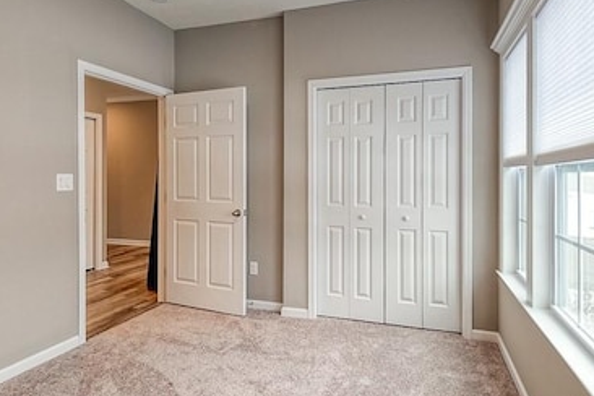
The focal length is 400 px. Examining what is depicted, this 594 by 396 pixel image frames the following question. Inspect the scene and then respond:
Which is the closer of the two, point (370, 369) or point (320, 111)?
point (370, 369)

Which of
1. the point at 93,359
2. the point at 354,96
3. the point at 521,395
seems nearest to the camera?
the point at 521,395

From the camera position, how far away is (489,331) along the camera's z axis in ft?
10.1

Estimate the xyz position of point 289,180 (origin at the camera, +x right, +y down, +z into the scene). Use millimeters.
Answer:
(-78, -164, 3545)

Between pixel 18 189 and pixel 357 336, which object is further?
pixel 357 336

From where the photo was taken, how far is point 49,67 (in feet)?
8.46

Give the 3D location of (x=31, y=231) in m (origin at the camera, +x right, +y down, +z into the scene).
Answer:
(-1.73, 0.21, 2.52)

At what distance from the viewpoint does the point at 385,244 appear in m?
3.31

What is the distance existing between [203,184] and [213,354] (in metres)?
1.54

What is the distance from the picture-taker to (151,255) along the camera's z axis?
4.42 meters

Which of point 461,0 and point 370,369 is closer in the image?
point 370,369

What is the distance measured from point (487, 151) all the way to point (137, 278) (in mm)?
4030

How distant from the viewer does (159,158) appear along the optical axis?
384 centimetres

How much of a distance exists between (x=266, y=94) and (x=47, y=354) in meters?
2.64

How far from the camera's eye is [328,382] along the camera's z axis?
94.2 inches

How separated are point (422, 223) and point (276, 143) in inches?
56.8

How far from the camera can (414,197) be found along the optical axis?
3.22 meters

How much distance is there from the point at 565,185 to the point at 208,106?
9.17 feet

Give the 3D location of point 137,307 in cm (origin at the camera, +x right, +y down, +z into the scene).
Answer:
(-152, 102, 374)

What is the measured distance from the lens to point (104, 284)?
4497mm

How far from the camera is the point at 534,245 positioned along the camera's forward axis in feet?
6.88

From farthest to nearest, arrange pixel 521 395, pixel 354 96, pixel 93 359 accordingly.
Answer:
pixel 354 96, pixel 93 359, pixel 521 395

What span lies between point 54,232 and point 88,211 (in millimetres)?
2716
